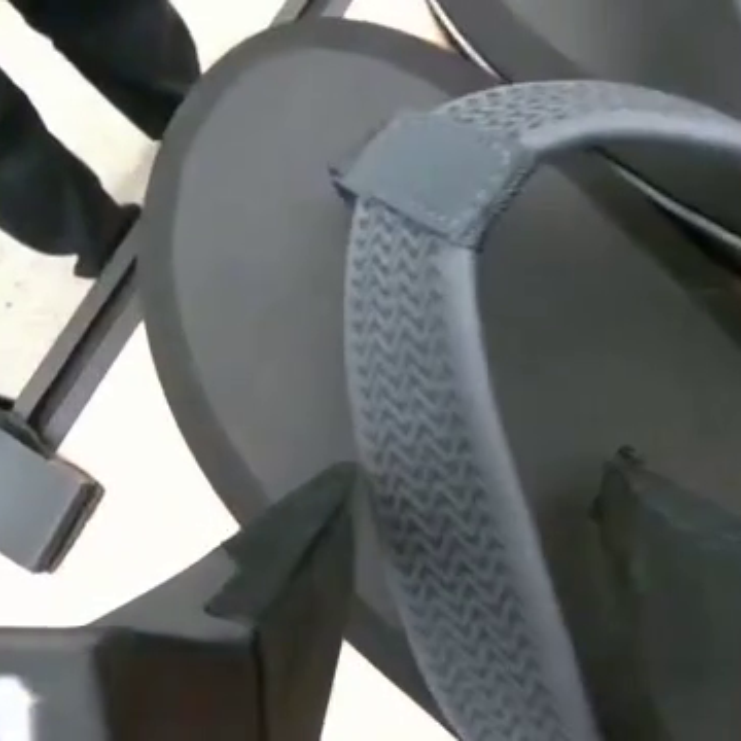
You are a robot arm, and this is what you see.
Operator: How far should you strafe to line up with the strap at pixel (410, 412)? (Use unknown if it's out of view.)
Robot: 1.1 centimeters to the left
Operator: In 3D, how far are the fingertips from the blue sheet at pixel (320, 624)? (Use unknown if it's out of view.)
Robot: unknown
